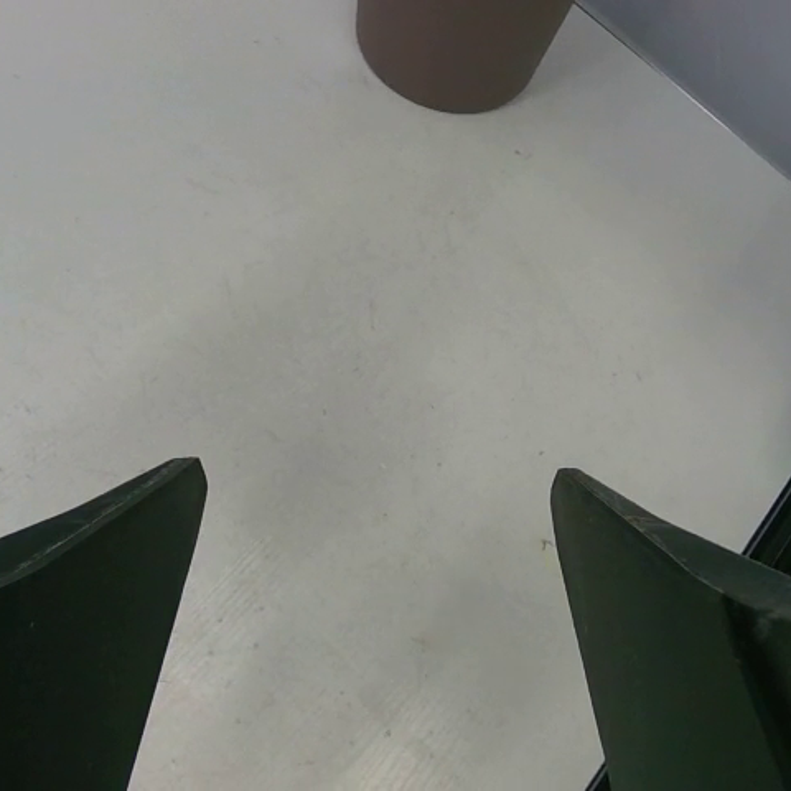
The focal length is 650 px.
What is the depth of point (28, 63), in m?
0.468
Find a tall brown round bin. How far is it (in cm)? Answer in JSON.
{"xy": [457, 56], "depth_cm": 45.1}
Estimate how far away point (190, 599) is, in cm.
36.8
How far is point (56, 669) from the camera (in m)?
0.088
